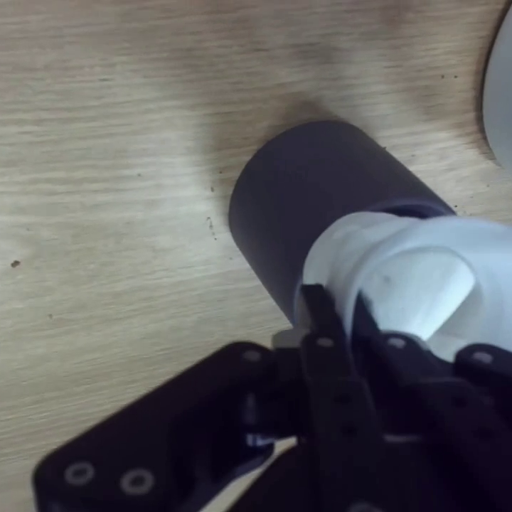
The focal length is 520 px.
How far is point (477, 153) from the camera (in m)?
0.314
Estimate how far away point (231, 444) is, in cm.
12.3
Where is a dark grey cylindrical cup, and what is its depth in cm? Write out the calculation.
Pixel: (320, 175)
Opposite edges: (245, 258), (392, 155)
Apparent size = √((392 − 245)² + (258 − 155)²) = 179 px
Actual size ≈ 8.6 cm
Depth = focal length × actual size ÷ apparent size = 520 × 8.6 ÷ 179 = 25.0 cm
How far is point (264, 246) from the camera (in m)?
0.239
